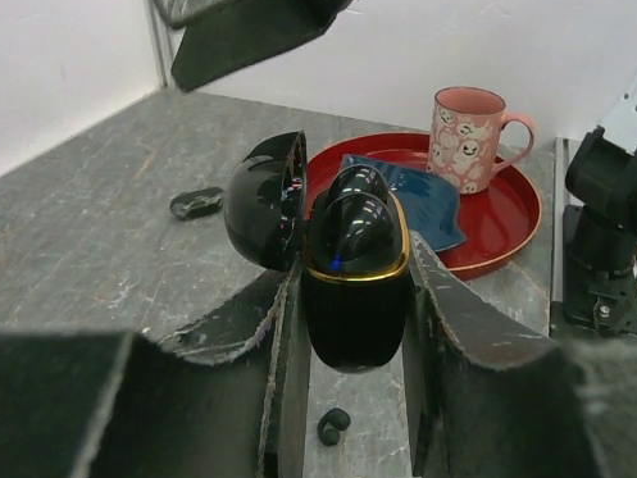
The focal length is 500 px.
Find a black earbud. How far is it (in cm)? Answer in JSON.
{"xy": [336, 420], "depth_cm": 37.6}
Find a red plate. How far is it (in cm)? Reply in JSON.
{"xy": [499, 219], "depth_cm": 60.9}
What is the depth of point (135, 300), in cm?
48.5
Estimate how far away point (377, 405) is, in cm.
39.9
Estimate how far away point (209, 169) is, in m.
0.693
